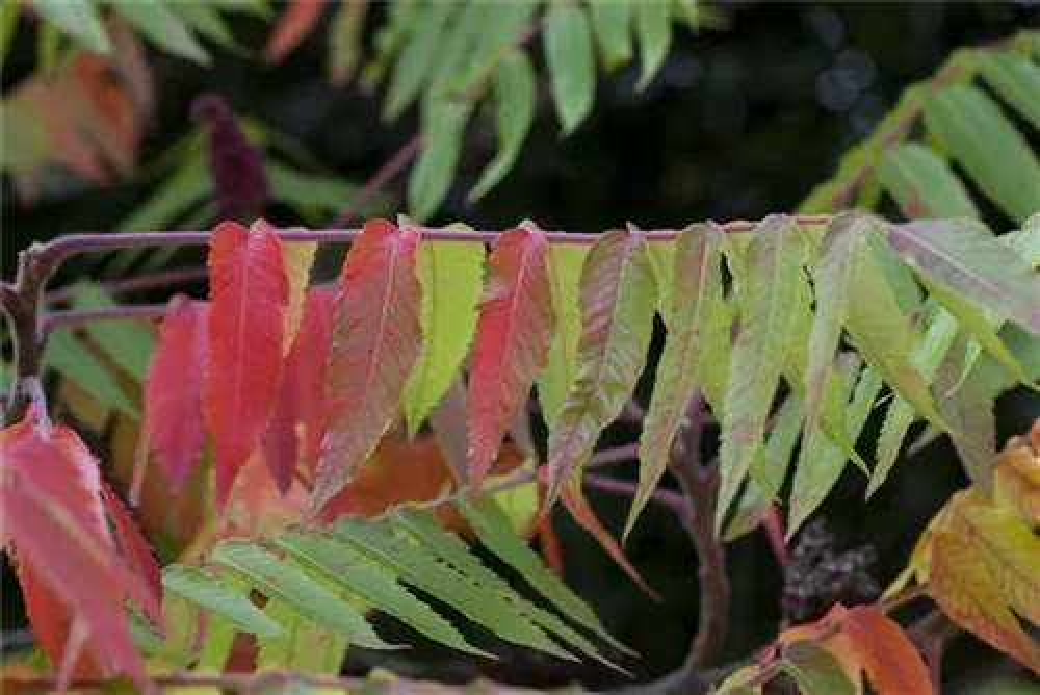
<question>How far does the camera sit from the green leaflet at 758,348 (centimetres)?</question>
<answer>81.6 cm or so.</answer>
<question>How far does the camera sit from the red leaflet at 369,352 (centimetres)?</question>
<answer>84.9 cm or so.</answer>
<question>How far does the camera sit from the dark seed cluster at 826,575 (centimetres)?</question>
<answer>105.5 cm or so.</answer>
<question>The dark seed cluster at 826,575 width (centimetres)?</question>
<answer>My estimate is 4.2 cm.</answer>
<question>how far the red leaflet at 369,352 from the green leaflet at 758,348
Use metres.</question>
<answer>My estimate is 0.125 m.</answer>
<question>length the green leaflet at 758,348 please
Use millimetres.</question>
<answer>It measures roughly 97 mm.</answer>
